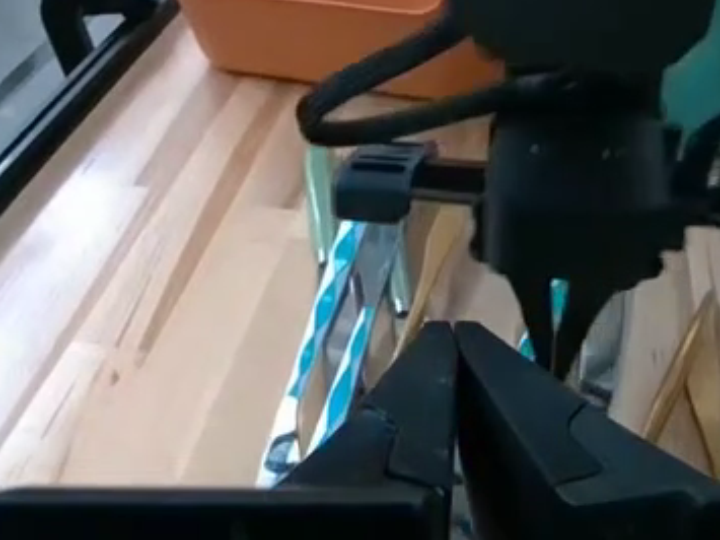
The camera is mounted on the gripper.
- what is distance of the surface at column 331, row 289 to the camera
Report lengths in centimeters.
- 34.5 centimeters
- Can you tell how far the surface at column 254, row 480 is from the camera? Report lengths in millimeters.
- 291 millimeters
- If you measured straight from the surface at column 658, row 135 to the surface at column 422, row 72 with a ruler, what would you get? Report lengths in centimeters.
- 27.5 centimeters
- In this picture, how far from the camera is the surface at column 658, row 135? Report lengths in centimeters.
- 18.8 centimeters
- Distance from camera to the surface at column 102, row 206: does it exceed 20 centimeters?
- yes
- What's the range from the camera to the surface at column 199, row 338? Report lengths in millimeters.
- 344 millimeters
